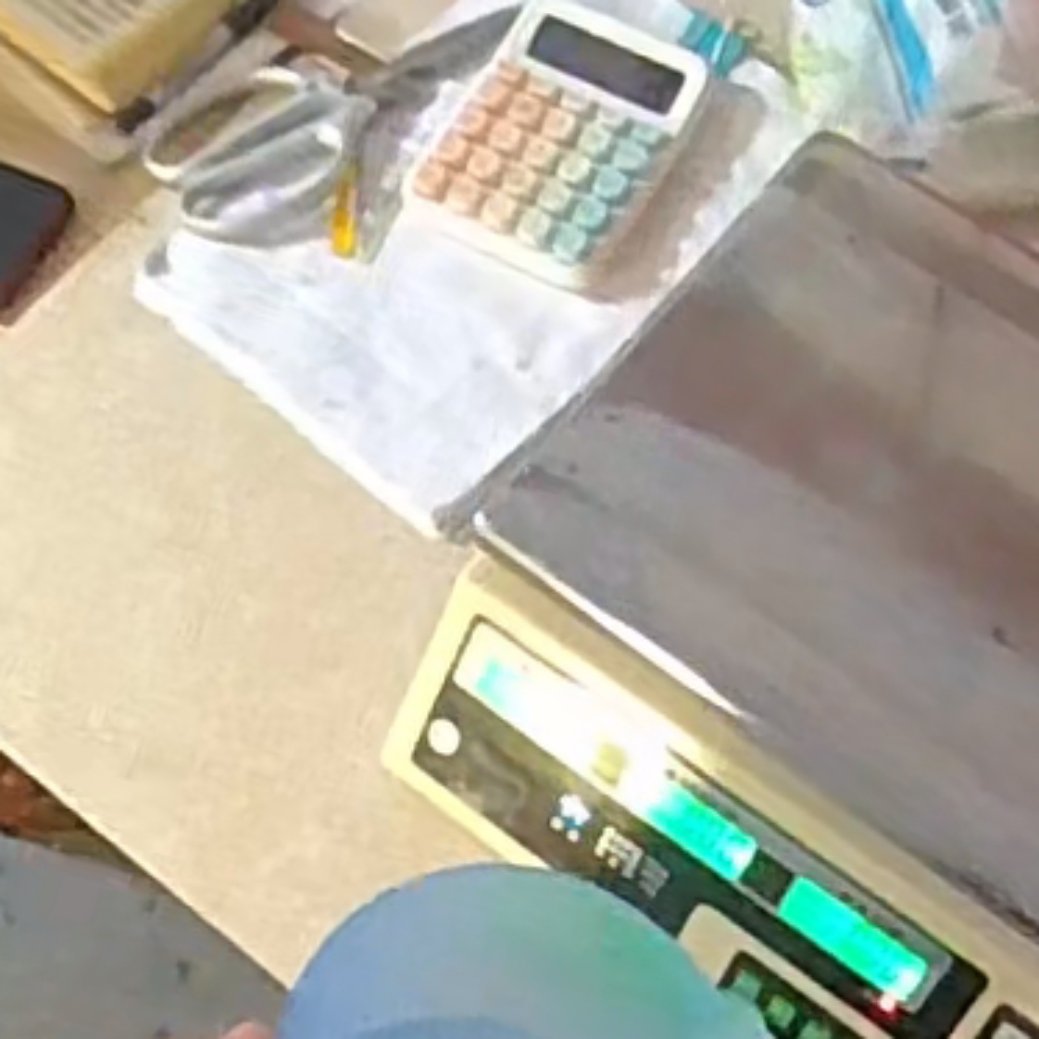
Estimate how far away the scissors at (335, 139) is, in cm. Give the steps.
Opposite edges: (155, 175), (517, 9)
Physical size parallel to the image plane: about 19.8 cm
Size in the image = sqrt((517 - 155)^2 + (175 - 9)^2) = 398 px
Focal length: about 1580 px
Distance from the camera = focal length * physical size / size in the image = 1580 * 19.8 / 398 = 78.6 cm
